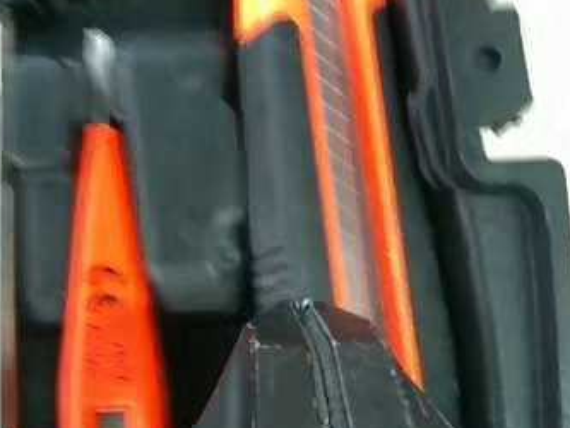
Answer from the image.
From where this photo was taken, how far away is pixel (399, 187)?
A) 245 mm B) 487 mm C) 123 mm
C
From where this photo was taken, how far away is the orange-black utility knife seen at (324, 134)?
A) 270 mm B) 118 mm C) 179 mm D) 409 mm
B
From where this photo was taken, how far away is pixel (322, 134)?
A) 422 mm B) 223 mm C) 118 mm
C
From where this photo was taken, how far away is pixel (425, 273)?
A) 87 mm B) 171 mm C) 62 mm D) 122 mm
D
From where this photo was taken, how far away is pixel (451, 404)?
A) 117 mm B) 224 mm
A
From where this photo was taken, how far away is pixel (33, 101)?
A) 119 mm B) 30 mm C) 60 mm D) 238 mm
A
